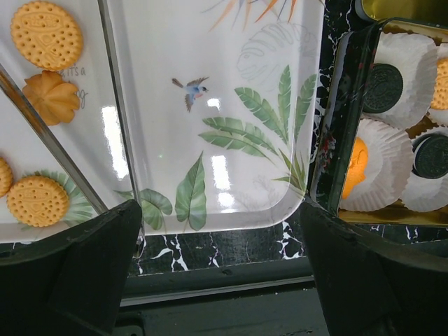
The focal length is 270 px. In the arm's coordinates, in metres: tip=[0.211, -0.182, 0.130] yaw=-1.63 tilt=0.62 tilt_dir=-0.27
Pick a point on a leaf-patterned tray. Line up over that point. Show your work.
Leaf-patterned tray: pixel (218, 73)
Spot straight below the gripper: (205, 159)
Gap right in the image ≈ 0.012 m
Gap up in the image ≈ 0.078 m
Image right, in the arm's axes = (cos(yaw), sin(yaw)) = (cos(-1.63), sin(-1.63)) = (-0.059, -0.998)
Image up, in the arm's axes = (-sin(yaw), cos(yaw)) = (0.998, -0.059)
Move = gap right · image right + gap up · image up = 0.012 · (-0.059, -0.998) + 0.078 · (0.998, -0.059) = (0.077, -0.017) m
New position = tip + move = (0.211, -0.182) + (0.077, -0.017) = (0.288, -0.199) m
Distance to move = √(0.077² + (-0.017)²) = 0.079 m
Lined up to begin with (within 0.02 m)? 0.079 ≥ 0.02, so no
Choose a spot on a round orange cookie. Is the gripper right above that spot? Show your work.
Round orange cookie: pixel (5, 171)
Spot straight below the gripper: (205, 159)
Gap right in the image ≈ -0.168 m
Gap up in the image ≈ -0.004 m
Image right, in the arm's axes = (cos(yaw), sin(yaw)) = (cos(-1.63), sin(-1.63)) = (-0.059, -0.998)
Image up, in the arm's axes = (-sin(yaw), cos(yaw)) = (0.998, -0.059)
Move = gap right · image right + gap up · image up = -0.168 · (-0.059, -0.998) + (-0.004) · (0.998, -0.059) = (0.006, 0.168) m
New position = tip + move = (0.211, -0.182) + (0.006, 0.168) = (0.217, -0.014) m
Distance to move = √(0.006² + 0.168²) = 0.168 m
Lined up (within 0.02 m)? 0.168 ≥ 0.02, so no
